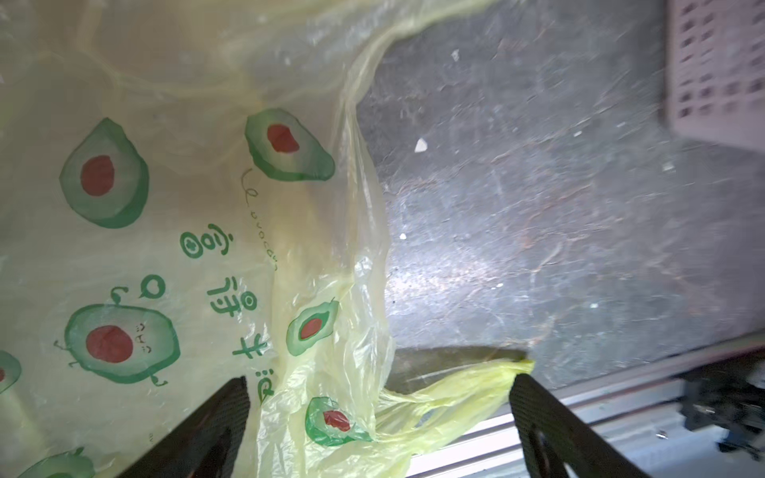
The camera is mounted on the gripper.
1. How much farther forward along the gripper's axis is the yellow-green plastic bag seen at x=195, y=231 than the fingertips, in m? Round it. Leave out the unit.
0.09
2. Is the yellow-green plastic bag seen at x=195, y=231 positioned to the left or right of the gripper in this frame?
left
